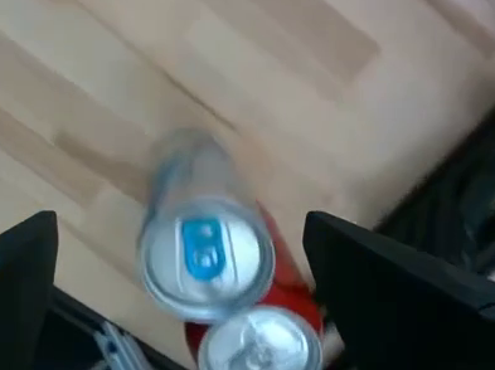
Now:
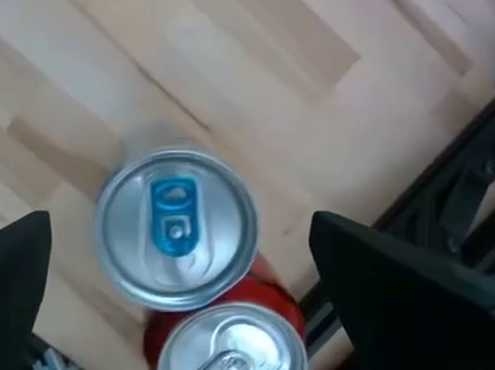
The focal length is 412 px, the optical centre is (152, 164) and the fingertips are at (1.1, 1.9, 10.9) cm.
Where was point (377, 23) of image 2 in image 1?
[397, 13]
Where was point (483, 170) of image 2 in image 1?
out of view
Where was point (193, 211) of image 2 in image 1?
[219, 243]
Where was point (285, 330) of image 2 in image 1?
[302, 325]
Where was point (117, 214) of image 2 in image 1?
[157, 249]
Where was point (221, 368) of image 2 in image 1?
[250, 355]
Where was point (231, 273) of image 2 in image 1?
[254, 290]
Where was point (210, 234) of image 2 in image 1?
[235, 261]
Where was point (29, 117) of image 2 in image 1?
[71, 129]
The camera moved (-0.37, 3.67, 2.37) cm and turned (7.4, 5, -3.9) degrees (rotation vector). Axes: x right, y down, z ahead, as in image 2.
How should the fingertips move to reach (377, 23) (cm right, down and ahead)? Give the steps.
Match in image 1: (397, 13)
Lens distortion: small
Corrected for the turn = (397, 13) rotated by (-7.4, -5, 3.9) degrees = (350, 91)
Shift in y = 91 − 23 = 68 px
Pixels from centre = 91 − 164 = -73 px
Depth = (focal length × move down − pixels from centre × move ahead) / shift = (412 × 3.67 − (-73) × 2.37) / 68 = (1512.04 − (-173.01)) / 68 = 1685.05 / 68 = 24.8 cm
Right of the camera ≈ 13.7 cm
Down from the camera ≈ -8.6 cm
Offset = (right, down, depth) − fingertips = (13.7, -8.6, 24.8) − (1.1, 1.9, 10.9) = (12.6, -10.5, 13.9) cm
Would closing now pinch that exact spot? no
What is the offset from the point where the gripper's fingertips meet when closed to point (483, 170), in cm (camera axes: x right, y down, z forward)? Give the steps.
Match in image 1: out of view, so can't triangulate
Estimated depth ≈ 23.6 cm
Right of the camera ≈ 19.2 cm
Down from the camera ≈ 0.3 cm
Offset = (right, down, depth) − fingertips = (19.2, 0.3, 23.6) − (1.1, 1.9, 10.9) = (18.1, -1.6, 12.7) cm
Would closing now pinch that exact spot? no
